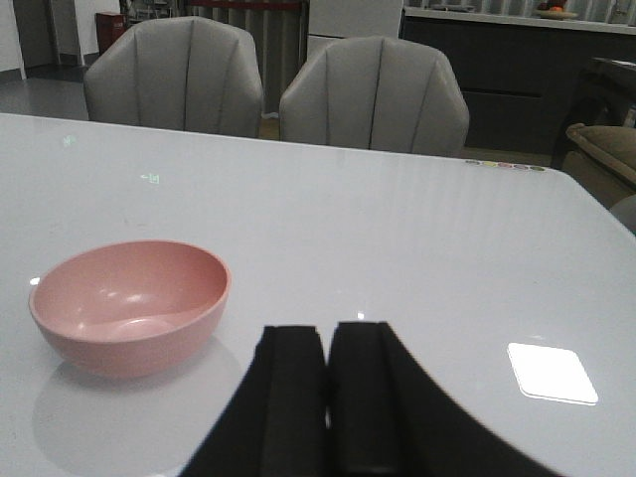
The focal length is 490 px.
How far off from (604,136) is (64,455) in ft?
5.058

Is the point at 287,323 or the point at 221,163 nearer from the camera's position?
the point at 287,323

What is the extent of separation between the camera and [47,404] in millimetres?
324

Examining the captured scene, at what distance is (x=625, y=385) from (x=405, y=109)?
3.201ft

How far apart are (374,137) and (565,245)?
77.5cm

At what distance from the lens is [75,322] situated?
14.43 inches

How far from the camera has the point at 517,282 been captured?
20.17 inches

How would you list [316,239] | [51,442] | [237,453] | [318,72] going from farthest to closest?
[318,72]
[316,239]
[51,442]
[237,453]

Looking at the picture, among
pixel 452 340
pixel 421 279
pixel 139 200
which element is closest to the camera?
pixel 452 340

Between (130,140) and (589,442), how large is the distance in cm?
78.4

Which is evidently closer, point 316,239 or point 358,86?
point 316,239

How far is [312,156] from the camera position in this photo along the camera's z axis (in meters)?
0.849

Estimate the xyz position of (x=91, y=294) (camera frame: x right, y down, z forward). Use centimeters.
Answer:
(-17.5, 5.3, 38.4)

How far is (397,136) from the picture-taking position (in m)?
1.282

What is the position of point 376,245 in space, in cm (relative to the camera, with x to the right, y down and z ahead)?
(6.9, 2.2, 56.2)

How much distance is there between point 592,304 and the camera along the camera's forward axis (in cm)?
48.6

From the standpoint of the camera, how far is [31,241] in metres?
0.514

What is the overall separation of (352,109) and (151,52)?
0.570 m

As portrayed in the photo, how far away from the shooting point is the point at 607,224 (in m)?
0.674

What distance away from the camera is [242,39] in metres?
1.328

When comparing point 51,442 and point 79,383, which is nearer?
point 51,442

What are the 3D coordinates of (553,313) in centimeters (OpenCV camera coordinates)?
(22.5, 8.2, 46.7)
